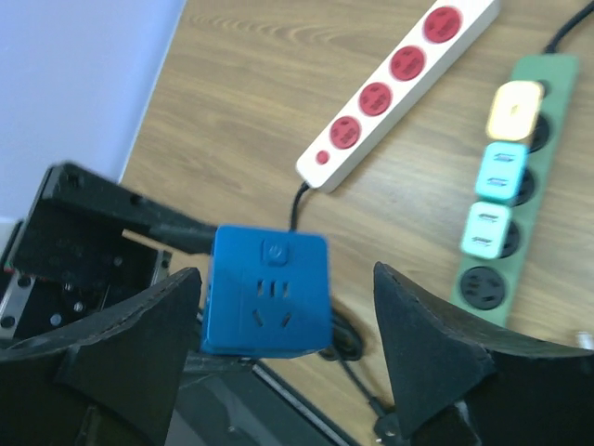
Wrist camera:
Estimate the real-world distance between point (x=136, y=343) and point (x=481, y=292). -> 28.7 centimeters
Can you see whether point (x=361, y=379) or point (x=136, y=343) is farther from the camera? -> point (x=361, y=379)
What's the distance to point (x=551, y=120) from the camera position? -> 29.0 centimeters
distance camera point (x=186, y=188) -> 55.2 centimeters
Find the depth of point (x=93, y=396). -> 7.3 centimeters
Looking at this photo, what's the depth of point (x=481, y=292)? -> 30.3 centimeters
